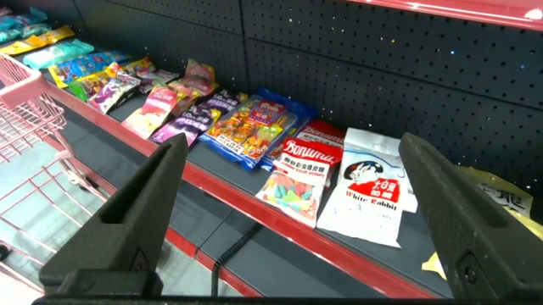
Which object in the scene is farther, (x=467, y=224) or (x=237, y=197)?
(x=237, y=197)

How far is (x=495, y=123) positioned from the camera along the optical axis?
504 mm

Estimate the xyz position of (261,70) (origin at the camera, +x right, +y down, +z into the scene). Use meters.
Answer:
(-0.027, -0.220, 0.733)

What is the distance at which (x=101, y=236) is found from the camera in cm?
7.2

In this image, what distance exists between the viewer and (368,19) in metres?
0.512

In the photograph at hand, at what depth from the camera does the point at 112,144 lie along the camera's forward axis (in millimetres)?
1206

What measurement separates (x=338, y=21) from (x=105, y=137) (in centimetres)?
113.0

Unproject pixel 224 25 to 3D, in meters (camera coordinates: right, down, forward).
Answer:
(-0.122, -0.329, 0.708)

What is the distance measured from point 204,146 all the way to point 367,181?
0.367m

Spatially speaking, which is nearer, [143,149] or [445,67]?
[445,67]

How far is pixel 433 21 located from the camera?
1.500 ft

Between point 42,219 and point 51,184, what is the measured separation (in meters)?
0.165

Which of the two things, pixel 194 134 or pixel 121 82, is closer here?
pixel 194 134

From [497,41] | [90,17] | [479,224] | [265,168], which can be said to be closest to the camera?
[479,224]

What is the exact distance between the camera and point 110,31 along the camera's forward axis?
3.371 feet

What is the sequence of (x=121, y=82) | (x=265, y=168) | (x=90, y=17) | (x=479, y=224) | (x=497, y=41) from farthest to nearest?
1. (x=90, y=17)
2. (x=121, y=82)
3. (x=265, y=168)
4. (x=497, y=41)
5. (x=479, y=224)

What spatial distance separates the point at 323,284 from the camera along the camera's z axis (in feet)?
2.676

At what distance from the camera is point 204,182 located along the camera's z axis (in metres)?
0.609

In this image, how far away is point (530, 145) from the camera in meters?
0.495

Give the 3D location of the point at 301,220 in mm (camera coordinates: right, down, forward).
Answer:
(54, 122, 509)

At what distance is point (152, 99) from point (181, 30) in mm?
228

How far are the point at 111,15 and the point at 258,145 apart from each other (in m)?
0.787

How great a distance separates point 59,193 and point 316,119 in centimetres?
110.9
